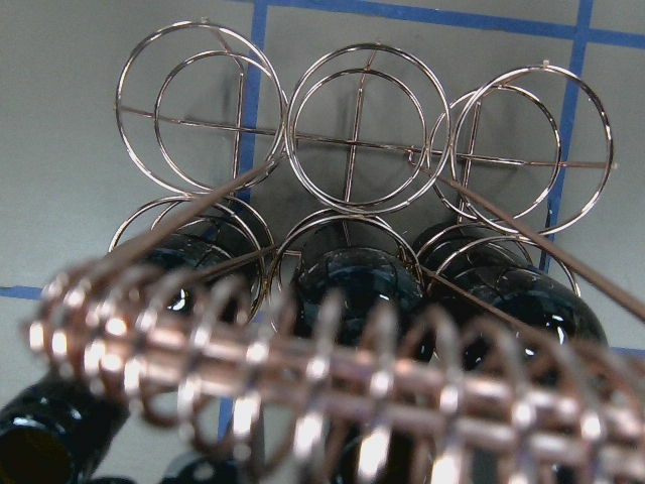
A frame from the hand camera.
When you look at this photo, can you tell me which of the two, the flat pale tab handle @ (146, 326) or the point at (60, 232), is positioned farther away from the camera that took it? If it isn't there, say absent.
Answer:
absent
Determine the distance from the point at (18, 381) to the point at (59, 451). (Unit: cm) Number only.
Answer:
33.3
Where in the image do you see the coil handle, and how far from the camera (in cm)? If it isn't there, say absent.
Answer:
(333, 373), 11.6cm
